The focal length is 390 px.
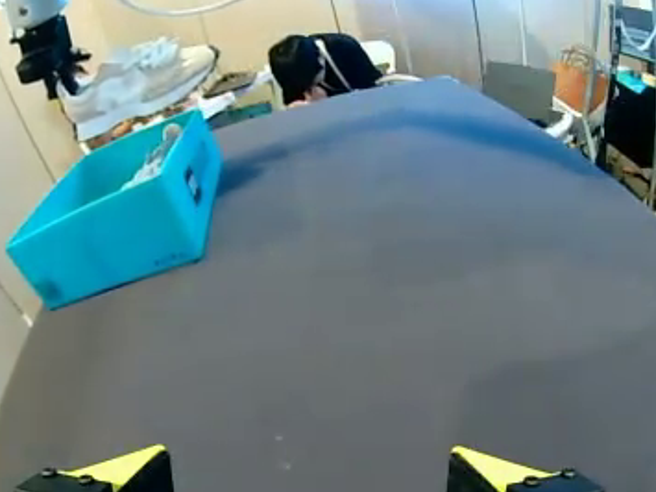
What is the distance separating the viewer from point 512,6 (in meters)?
1.802

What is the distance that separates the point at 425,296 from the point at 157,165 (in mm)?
489

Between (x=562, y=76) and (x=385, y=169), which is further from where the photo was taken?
(x=562, y=76)

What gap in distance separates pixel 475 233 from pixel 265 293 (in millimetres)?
261

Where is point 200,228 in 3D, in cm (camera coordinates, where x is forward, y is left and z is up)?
(56.0, 18.8, 2.9)

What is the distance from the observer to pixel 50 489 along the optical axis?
0.181 ft

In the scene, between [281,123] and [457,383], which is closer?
[457,383]

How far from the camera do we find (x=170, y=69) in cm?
53.7

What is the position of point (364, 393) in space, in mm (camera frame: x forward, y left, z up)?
(310, -32, -122)

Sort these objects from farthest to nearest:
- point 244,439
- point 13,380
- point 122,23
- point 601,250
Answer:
point 122,23 > point 13,380 > point 601,250 > point 244,439

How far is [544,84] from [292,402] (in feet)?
5.282

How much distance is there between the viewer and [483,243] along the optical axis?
0.434m

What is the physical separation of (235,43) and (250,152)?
1794 mm

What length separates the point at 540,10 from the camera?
169.8 cm

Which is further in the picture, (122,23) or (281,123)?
(122,23)

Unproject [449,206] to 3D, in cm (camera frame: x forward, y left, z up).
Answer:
(50.8, -16.3, 5.6)

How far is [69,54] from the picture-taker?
0.475 m

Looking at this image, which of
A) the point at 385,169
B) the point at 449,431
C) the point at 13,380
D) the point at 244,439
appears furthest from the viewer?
the point at 385,169

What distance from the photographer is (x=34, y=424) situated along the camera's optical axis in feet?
1.118

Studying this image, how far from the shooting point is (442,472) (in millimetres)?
239

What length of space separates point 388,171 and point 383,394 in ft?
1.331

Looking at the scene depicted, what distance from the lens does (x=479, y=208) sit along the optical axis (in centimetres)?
49.3

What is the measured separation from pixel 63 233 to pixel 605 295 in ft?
2.208
